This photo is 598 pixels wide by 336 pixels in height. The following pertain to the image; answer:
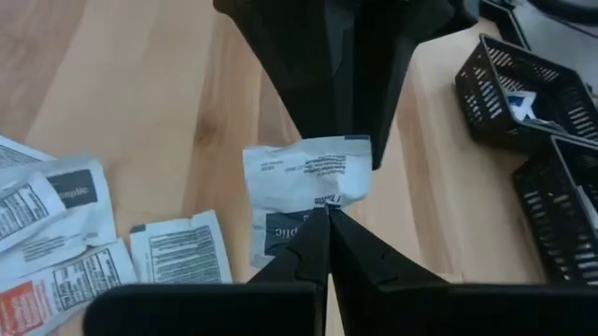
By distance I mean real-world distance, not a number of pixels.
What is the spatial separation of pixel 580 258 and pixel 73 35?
414mm

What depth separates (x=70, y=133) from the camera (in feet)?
0.580

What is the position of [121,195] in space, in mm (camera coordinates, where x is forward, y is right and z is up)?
(173, -102, -15)

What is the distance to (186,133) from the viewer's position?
0.204 m

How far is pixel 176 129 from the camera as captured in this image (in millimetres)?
202

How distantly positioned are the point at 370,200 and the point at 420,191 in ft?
0.178

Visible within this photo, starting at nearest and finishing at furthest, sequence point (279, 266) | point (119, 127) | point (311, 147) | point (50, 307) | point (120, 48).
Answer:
point (279, 266), point (311, 147), point (50, 307), point (119, 127), point (120, 48)

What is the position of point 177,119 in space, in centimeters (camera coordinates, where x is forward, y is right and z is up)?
(20.5, -8.2, 3.3)

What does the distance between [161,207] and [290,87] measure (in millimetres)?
115

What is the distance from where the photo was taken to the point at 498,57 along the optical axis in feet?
1.080

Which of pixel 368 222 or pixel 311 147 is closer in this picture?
pixel 311 147

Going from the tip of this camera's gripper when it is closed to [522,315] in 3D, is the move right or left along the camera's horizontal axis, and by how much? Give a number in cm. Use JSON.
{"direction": "right", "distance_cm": 1.6}

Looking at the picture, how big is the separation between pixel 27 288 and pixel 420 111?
0.319m

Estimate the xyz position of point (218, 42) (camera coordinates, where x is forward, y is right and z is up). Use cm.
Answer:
(24.7, -6.6, 10.3)

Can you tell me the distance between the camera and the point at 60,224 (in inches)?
6.02

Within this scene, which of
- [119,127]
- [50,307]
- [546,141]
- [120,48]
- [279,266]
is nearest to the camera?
[279,266]

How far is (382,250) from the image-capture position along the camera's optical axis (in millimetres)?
73

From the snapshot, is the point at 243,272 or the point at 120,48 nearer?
the point at 243,272

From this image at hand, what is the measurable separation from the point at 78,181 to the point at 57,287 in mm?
55

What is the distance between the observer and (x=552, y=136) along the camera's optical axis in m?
0.271

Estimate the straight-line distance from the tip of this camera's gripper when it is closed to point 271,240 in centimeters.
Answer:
2.2

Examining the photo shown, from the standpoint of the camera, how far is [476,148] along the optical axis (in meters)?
0.311

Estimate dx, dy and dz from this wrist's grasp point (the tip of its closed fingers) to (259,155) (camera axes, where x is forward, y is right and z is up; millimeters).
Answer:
(1, -25, 23)

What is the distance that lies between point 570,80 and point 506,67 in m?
0.085

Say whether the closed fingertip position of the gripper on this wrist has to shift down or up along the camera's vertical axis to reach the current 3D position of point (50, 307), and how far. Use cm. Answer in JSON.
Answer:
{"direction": "down", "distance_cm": 4.5}

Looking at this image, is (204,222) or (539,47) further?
(539,47)

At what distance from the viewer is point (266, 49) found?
11.0 cm
